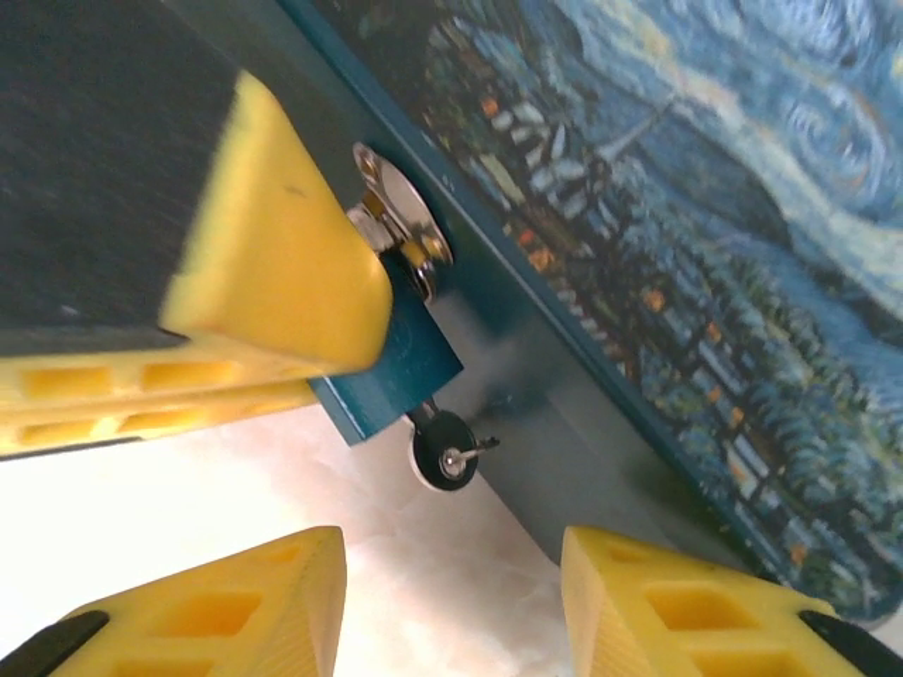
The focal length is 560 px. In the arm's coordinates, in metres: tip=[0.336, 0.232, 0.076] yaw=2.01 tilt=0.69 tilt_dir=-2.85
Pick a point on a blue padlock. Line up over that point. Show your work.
Blue padlock: at (388, 370)
Going straight down, the gripper lands at: (423, 522)
Error right in the picture ≈ -0.012 m
Error up in the picture ≈ 0.029 m
Picture right, in the arm's axes = (cos(yaw), sin(yaw)) = (cos(2.01), sin(2.01)) = (-0.425, 0.905)
Picture up, in the arm's axes = (-sin(yaw), cos(yaw)) = (-0.905, -0.425)
Move = error right × picture right + error up × picture up = -0.012 × (-0.425, 0.905) + 0.029 × (-0.905, -0.425) = (-0.021, -0.023) m
New position = tip + move = (0.336, 0.232) + (-0.021, -0.023) = (0.315, 0.209) m
Distance to move = √((-0.021)² + (-0.023)²) = 0.031 m
Lined up to begin with (within 0.02 m)? 0.031 ≥ 0.02, so no
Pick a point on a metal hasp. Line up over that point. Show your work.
Metal hasp: at (402, 226)
Going straight down, the gripper lands at: (423, 522)
Error right in the picture ≈ -0.010 m
Error up in the picture ≈ 0.052 m
Picture right, in the arm's axes = (cos(yaw), sin(yaw)) = (cos(2.01), sin(2.01)) = (-0.425, 0.905)
Picture up, in the arm's axes = (-sin(yaw), cos(yaw)) = (-0.905, -0.425)
Move = error right × picture right + error up × picture up = -0.010 × (-0.425, 0.905) + 0.052 × (-0.905, -0.425) = (-0.043, -0.031) m
New position = tip + move = (0.336, 0.232) + (-0.043, -0.031) = (0.293, 0.201) m
Distance to move = √((-0.043)² + (-0.031)²) = 0.053 m
Lined up to begin with (within 0.02 m)? 0.053 ≥ 0.02, so no
